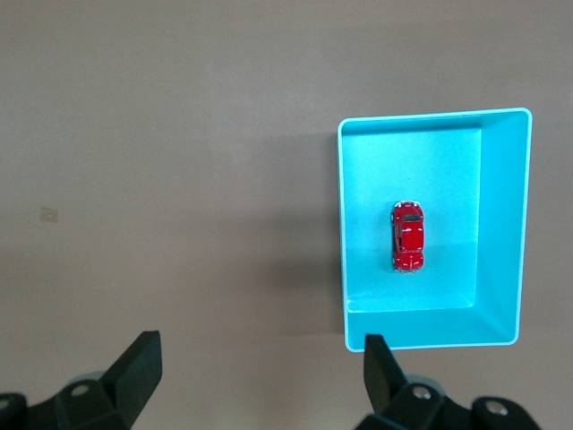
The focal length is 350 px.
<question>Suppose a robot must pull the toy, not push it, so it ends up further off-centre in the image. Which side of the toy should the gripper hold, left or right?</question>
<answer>right</answer>
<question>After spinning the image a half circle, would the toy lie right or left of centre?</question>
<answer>left</answer>
